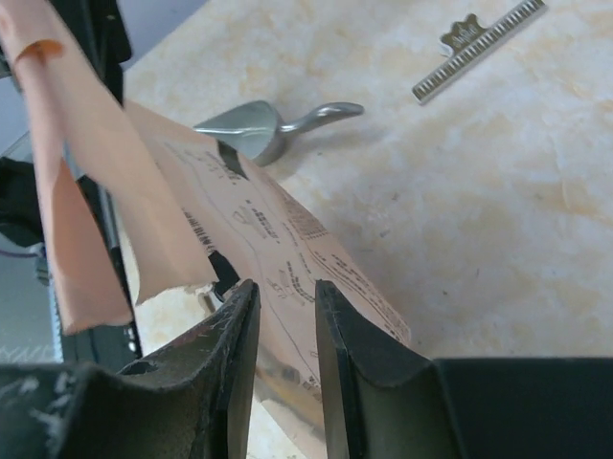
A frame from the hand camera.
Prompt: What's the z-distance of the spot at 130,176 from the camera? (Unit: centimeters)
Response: 11.3 centimeters

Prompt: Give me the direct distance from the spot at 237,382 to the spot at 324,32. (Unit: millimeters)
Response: 517 millimeters

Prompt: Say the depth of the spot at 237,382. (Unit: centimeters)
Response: 9.2 centimeters

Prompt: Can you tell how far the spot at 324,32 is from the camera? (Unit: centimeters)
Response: 52.3 centimeters

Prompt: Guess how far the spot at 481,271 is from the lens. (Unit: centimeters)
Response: 35.2 centimeters

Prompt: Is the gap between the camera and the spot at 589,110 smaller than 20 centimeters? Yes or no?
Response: no

